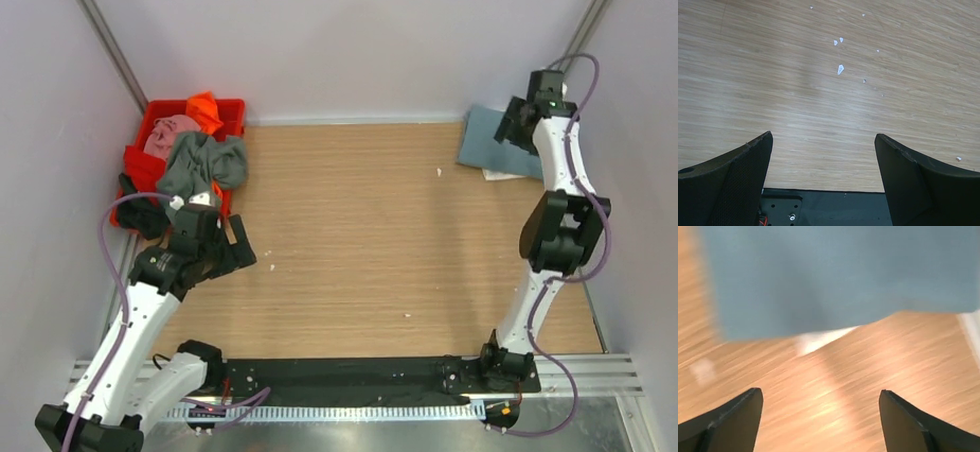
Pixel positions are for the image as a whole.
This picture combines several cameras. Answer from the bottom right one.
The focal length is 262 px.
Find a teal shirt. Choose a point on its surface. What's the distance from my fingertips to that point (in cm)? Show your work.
Where the fingertips would meet: at (818, 393), depth ≈ 14.9 cm
Teal shirt: at (837, 263), depth ≈ 26.8 cm
Forward = object depth − fingertip depth = 26.8 − 14.9 = 11.9 cm
Right of the fingertips ≈ 1.6 cm
Down from the fingertips ≈ -12.0 cm
Straight-line distance = √(forward² + right² + down²) = √(11.9² + 1.6² + (-12.0)²) = 17.0 cm
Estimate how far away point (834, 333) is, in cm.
30.4
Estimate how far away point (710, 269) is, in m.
0.30
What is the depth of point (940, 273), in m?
0.28
